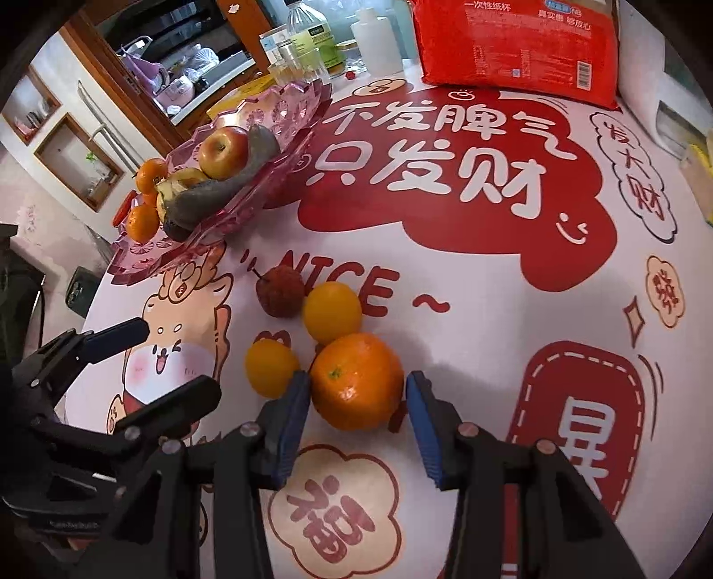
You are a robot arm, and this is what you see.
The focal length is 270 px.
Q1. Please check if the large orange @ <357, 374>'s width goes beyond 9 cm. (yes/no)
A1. no

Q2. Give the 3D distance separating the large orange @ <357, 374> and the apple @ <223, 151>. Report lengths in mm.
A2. 260 mm

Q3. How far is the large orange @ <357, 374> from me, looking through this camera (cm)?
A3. 10.9 cm

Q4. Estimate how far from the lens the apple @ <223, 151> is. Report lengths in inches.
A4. 8.8 in

